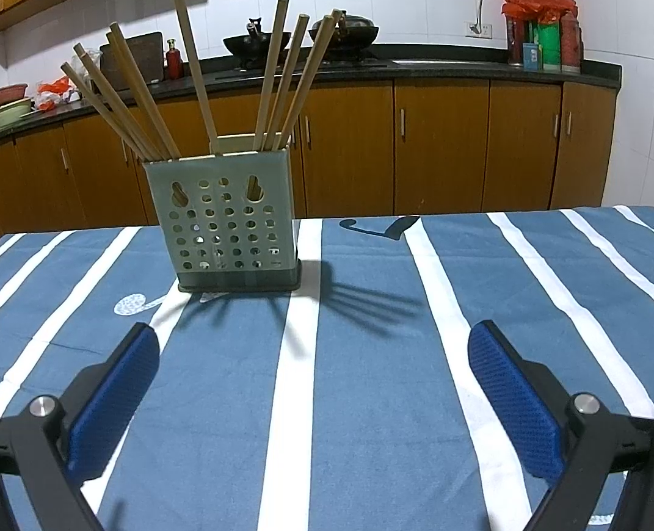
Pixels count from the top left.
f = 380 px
Input: Tell me the distance from the viewpoint to the table at (591, 313).
Output: The range from the camera to the table at (591, 313) is 30.1 cm.
Input: Tell me the distance from the viewpoint to pixel (303, 408).
Output: The range from the camera to pixel (303, 408) is 25.1 cm.
Input: Tell me the distance from the viewpoint to pixel (104, 431).
Output: The range from the camera to pixel (104, 431) is 7.0 cm.
Input: Tell me the distance from the viewpoint to pixel (363, 39).
Output: The range from the camera to pixel (363, 39) is 140.8 cm.
Input: Tell me the distance from the viewpoint to pixel (300, 10).
Output: The range from the camera to pixel (300, 10) is 161.0 cm.
Input: Tell me the distance from the viewpoint to pixel (149, 252).
Output: The range from the camera to pixel (149, 252) is 44.3 cm.
Input: For my depth test, please say which of pixel (383, 461) and pixel (232, 278) is the farther object.
Output: Ranking pixel (383, 461) and pixel (232, 278) by depth, the farther comes out as pixel (232, 278).
